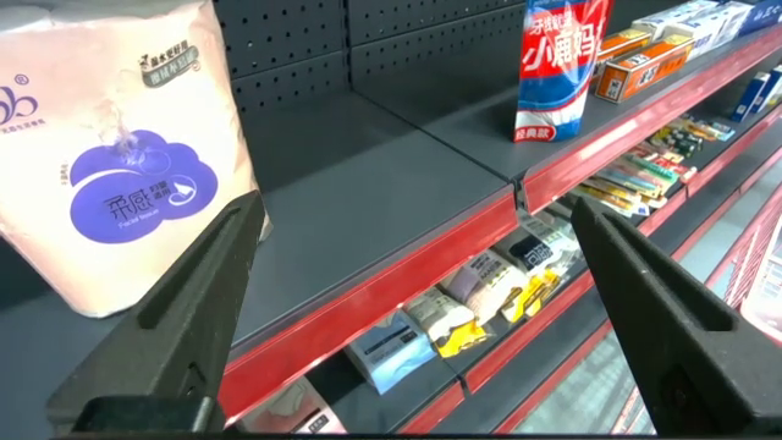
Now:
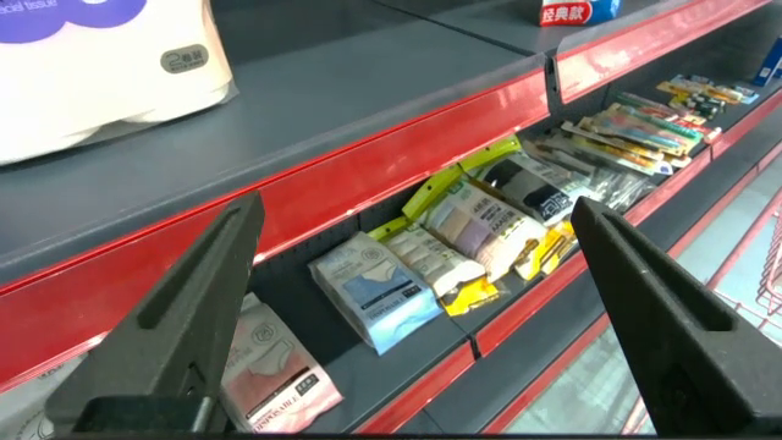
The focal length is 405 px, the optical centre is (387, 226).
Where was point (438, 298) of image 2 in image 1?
[432, 342]
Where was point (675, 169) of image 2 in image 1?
[651, 210]
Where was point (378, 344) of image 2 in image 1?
[379, 384]
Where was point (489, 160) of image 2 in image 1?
hidden
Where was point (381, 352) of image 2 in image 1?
[382, 392]
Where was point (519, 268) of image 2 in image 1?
[505, 311]
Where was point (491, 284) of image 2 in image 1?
[480, 327]
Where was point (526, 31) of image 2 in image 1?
[501, 147]
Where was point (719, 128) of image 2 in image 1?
[694, 168]
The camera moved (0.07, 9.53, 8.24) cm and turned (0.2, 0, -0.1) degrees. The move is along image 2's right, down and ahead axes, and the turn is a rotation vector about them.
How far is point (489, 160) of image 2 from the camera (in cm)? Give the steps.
Match in image 1: hidden, so can't triangulate
Depth by eye: about 80.3 cm
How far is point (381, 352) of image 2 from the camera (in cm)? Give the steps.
Match in image 1: (382, 392)
Lens distortion: small
Without the rotation = (382, 392) rotated by (-0.2, 0, 0.1) degrees = (382, 394)
Shift in y = 394 - 352 = 42 px
Pixels from centre = 394 - 226 = 168 px
Depth = (focal length * move down - pixels from centre * move ahead) / shift = (405 * 9.53 - 168 * 8.24) / 42 = (3859.65 - 1384.32) / 42 = 2475.33 / 42 = 58.9 cm
